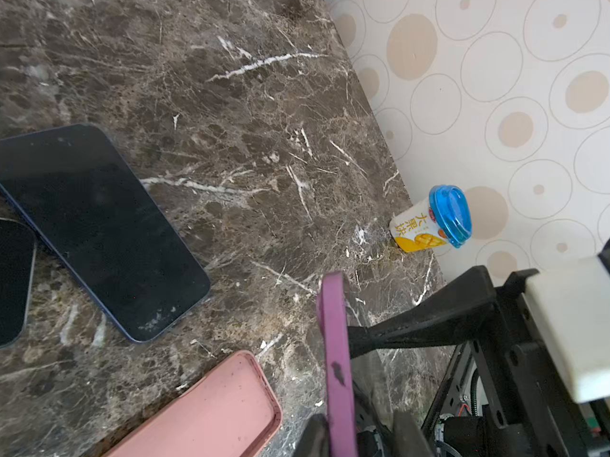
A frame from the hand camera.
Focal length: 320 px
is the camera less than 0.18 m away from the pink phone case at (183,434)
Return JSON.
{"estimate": false}
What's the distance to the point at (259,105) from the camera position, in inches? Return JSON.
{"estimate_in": 16.2}
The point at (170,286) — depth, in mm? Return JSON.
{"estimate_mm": 267}
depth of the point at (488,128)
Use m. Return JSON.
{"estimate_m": 0.557}
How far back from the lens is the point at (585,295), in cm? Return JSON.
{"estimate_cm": 7.5}
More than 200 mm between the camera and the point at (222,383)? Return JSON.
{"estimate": true}
